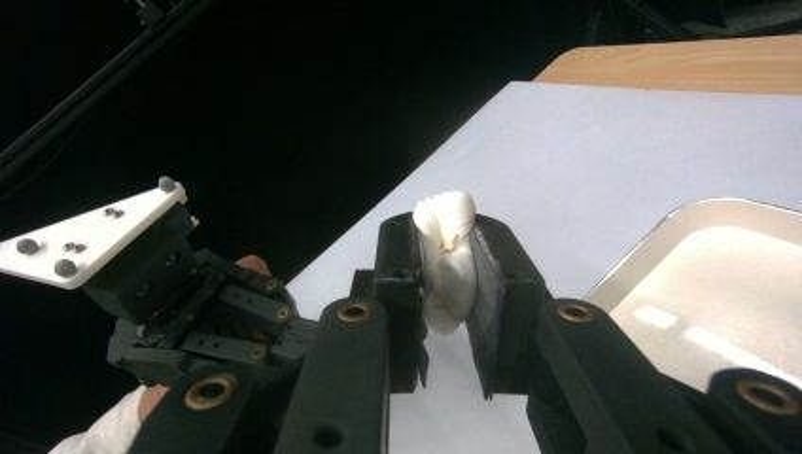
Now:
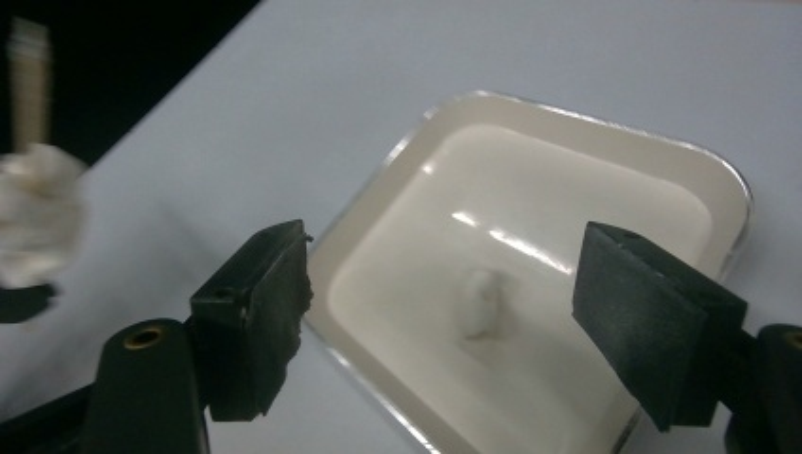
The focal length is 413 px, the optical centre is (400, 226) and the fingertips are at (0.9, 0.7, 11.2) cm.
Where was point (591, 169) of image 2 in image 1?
out of view
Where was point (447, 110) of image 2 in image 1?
[690, 211]
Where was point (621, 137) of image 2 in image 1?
out of view
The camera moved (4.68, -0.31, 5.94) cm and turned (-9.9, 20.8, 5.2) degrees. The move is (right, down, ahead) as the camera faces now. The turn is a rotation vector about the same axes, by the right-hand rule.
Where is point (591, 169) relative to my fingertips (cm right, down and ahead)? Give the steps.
Match in image 1: out of view, so can't triangulate
Depth ≈ 19.1 cm
Right of the camera = (x − centre x) × depth ÷ focal length = (591 − 400) × 19.1 ÷ 413 = 8.8 cm
Down from the camera = (y − centre y) × depth ÷ focal length = (169 − 226) × 19.1 ÷ 413 = -2.6 cm
From the fingertips = (right, down, depth) − fingertips = (8.8, -2.6, 19.1) − (0.9, 0.7, 11.2) = (7.9, -3.3, 7.9) cm
Is that point where the fingertips would close? no
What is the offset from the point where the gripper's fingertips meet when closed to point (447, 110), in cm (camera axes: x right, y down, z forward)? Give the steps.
Match in image 1: (690, 211)
Lens distortion: small
With the camera's turn undone = (690, 211) rotated by (9.9, -20.8, -5.2) degrees = (504, 129)
Parallax in x = 504 − 447 = 57 px
Pixels from centre = 504 − 400 = 104 px
Depth = (focal length × move right − pixels from centre × move ahead) ÷ parallax = (413 × 4.68 − 104 × 5.94) ÷ 57 = (1932.84 − 617.76) ÷ 57 = 1315.08 ÷ 57 = 23.1 cm
Right of the camera = (x − centre x) × depth ÷ focal length = (447 − 400) × 23.1 ÷ 413 = 2.6 cm
Down from the camera = (y − centre y) × depth ÷ focal length = (110 − 226) × 23.1 ÷ 413 = -6.5 cm
From the fingertips = (right, down, depth) − fingertips = (2.6, -6.5, 23.1) − (0.9, 0.7, 11.2) = (1.7, -7.2, 11.9) cm
Is that point where the fingertips would close? no
